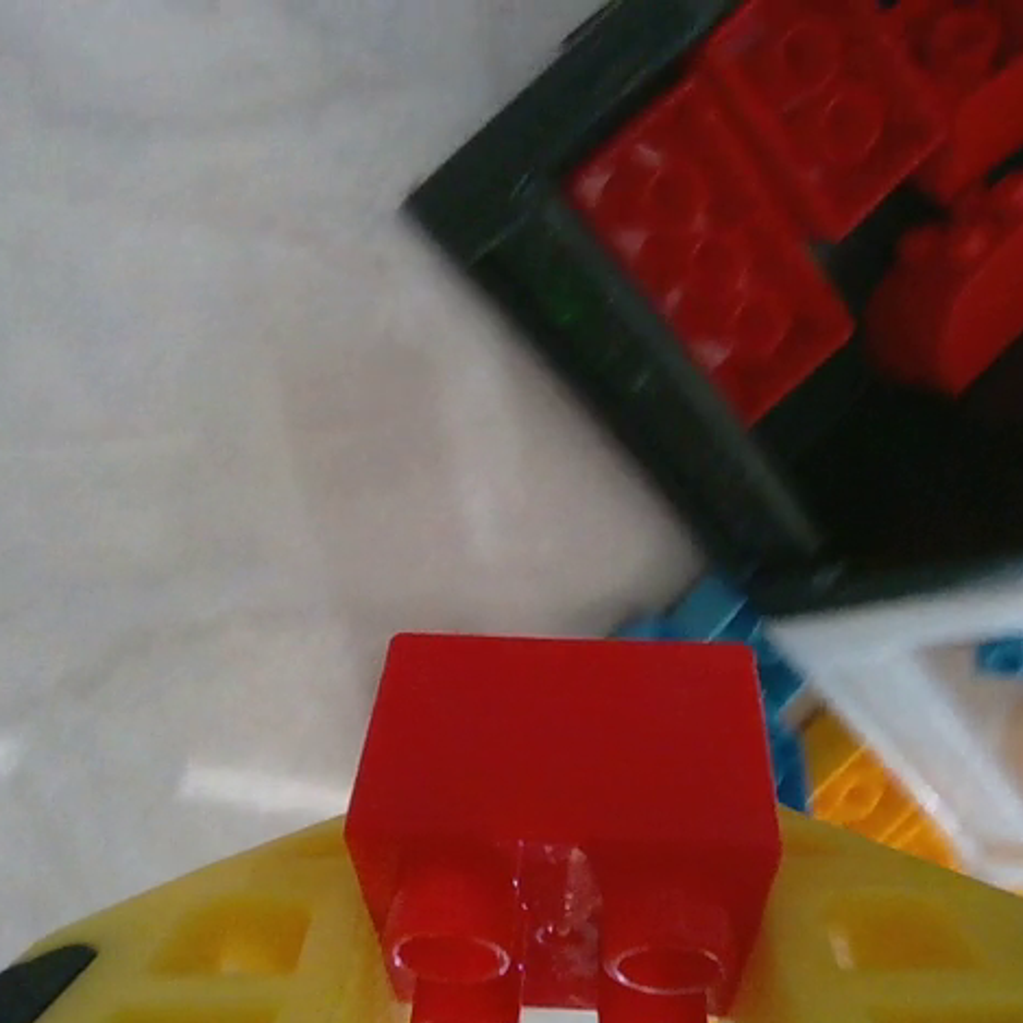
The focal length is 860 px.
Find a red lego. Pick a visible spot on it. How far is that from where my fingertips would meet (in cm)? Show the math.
Where the fingertips would meet: at (564, 850), depth ≈ 9.3 cm
Red lego: at (592, 867), depth ≈ 6.2 cm
Forward = object depth - fingertip depth = 6.2 - 9.3 = -3.1 cm
Right of the fingertips ≈ 0.2 cm
Down from the fingertips ≈ -1.0 cm
Straight-line distance = √(forward² + right² + down²) = √((-3.1)² + 0.2² + (-1.0)²) = 3.3 cm
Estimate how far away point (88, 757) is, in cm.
19.5
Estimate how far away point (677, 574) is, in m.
0.22
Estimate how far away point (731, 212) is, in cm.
17.3
